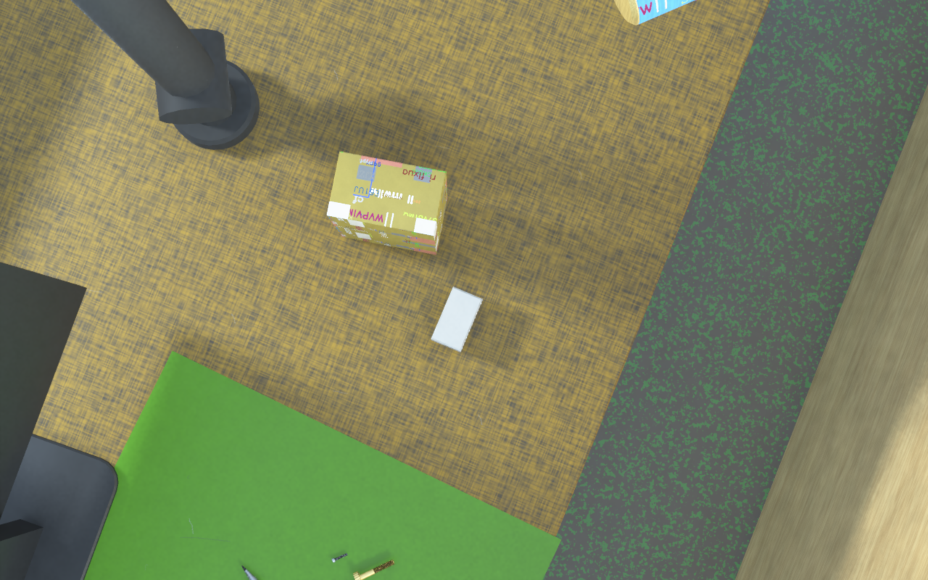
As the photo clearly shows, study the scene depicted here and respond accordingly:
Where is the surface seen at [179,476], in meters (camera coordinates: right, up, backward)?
(-0.287, -0.188, -1.426)

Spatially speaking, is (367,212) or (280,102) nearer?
(367,212)

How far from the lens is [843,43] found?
216.9 centimetres

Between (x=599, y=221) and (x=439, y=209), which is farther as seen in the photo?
(x=599, y=221)

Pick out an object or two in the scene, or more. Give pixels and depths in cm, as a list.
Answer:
- bolt (373, 570): 141.0 cm
- block (457, 319): 140.4 cm

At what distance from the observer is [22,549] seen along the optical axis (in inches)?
53.57

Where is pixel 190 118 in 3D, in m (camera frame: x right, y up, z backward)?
(-0.255, 0.160, -1.321)

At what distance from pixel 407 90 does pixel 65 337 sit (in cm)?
42.1

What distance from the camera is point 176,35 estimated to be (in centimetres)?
113.5

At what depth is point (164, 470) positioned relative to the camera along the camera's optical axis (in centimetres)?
142.7

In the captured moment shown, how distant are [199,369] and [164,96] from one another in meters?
0.29

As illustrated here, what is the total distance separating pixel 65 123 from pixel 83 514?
39.8 centimetres

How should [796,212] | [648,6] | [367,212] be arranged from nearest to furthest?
[648,6], [367,212], [796,212]

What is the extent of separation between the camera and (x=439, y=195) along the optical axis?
1272 millimetres

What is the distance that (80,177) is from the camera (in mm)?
1449

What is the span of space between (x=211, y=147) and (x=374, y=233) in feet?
0.69

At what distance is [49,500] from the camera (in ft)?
4.64

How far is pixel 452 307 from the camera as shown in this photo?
1.41 meters
